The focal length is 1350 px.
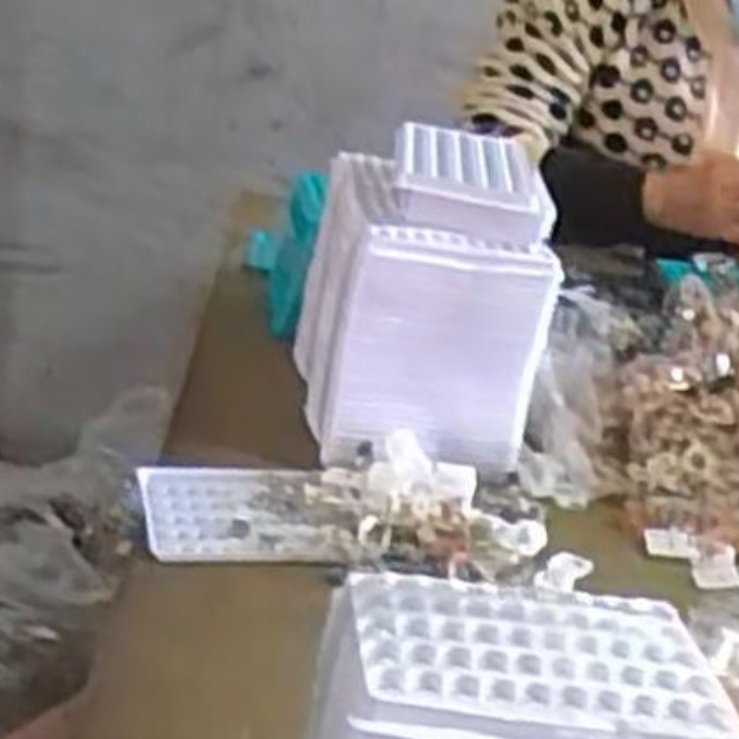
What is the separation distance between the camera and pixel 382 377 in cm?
85.0

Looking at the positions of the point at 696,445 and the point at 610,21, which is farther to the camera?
the point at 610,21

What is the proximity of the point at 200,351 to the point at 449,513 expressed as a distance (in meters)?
0.373

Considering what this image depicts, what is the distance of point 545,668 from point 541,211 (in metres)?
0.440

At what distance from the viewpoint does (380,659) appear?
422 millimetres

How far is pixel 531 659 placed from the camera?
0.435 m

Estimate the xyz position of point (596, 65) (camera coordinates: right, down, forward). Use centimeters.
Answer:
(23.8, -32.0, 140.4)

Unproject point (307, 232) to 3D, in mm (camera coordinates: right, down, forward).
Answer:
(-46, -103, 1009)

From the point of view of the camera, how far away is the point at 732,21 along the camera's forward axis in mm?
1422

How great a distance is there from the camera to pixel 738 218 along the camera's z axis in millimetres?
1306

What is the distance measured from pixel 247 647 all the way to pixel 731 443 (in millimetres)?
382

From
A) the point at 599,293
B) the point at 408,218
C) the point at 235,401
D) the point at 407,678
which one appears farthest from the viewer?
the point at 599,293

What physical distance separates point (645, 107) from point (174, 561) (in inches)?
34.30

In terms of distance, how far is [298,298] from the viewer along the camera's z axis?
40.28 inches

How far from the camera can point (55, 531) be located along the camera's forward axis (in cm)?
160.5

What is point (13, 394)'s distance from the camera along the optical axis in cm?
209.7

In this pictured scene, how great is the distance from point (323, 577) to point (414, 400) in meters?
0.145

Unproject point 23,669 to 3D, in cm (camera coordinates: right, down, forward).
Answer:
(-39.6, 34.4, 158.7)

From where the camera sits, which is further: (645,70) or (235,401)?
(645,70)

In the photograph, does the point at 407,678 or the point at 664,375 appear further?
the point at 664,375

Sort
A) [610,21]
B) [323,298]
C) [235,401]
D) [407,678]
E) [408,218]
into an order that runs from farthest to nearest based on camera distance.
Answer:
[610,21], [235,401], [323,298], [408,218], [407,678]

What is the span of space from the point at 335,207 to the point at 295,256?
0.135 metres

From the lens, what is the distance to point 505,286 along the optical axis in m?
0.831
